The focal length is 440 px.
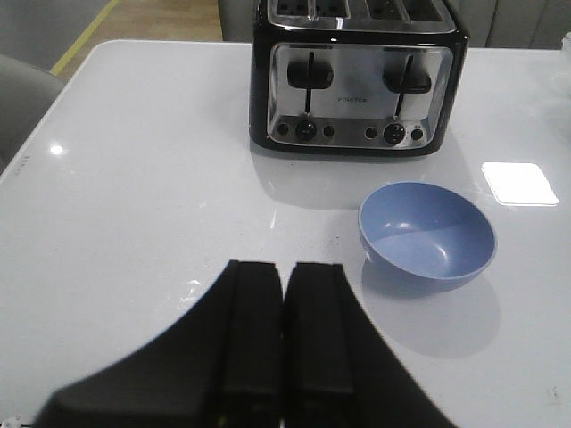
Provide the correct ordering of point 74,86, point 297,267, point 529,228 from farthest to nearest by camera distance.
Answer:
point 74,86, point 529,228, point 297,267

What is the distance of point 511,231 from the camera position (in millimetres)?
518

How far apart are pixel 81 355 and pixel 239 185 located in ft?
0.858

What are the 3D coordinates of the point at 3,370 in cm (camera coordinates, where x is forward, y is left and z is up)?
(37.8, 24.4, -15.2)

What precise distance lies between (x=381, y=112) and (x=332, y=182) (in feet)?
0.356

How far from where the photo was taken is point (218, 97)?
0.724 m

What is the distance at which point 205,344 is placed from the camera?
7.7 centimetres

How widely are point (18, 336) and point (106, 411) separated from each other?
0.423 m

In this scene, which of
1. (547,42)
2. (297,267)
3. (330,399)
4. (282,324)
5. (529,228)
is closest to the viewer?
(330,399)

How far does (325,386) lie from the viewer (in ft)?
0.230

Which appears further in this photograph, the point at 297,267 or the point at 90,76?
the point at 90,76

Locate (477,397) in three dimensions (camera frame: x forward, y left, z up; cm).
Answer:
(37.1, -16.1, -17.1)

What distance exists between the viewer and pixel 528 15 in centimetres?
126.9

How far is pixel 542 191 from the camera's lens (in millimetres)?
572

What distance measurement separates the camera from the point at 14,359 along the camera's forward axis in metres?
0.386

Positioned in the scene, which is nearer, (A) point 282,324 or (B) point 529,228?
(A) point 282,324

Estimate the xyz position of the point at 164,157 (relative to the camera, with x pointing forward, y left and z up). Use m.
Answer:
(0.603, 0.167, 0.050)

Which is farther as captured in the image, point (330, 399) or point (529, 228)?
point (529, 228)

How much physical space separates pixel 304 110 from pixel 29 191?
356mm

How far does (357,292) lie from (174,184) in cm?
26.9

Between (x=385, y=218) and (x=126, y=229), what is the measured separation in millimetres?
296

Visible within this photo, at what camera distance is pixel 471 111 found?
2.350 feet

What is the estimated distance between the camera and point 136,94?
28.42 inches
